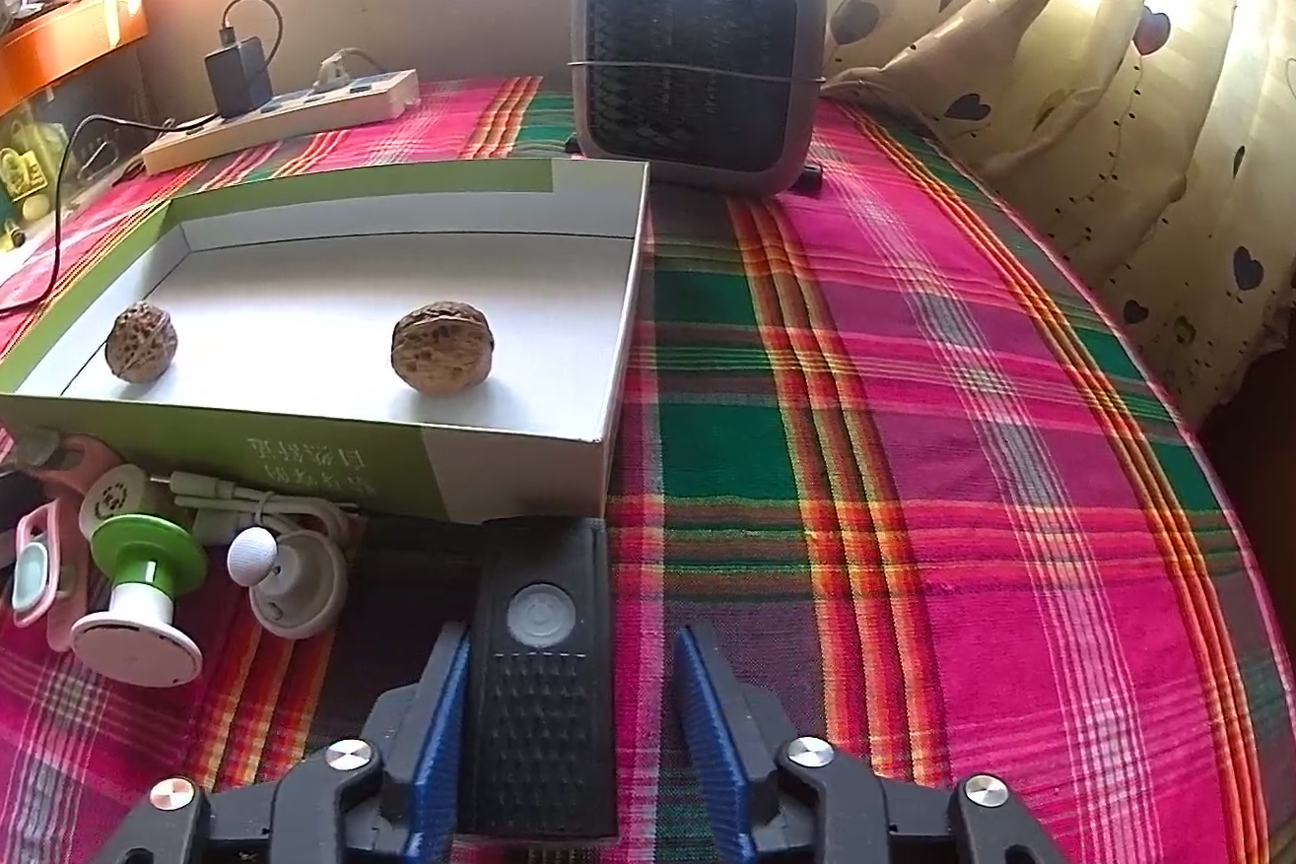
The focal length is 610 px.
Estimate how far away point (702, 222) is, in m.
0.24
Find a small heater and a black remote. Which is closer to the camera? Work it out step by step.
Small heater: at (700, 86), depth ~ 22.0 cm
Black remote: at (542, 693), depth ~ 10.4 cm
Depths: 10.4 < 22.0
Closer: black remote
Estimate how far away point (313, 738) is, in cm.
11.4
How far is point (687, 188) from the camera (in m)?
0.27
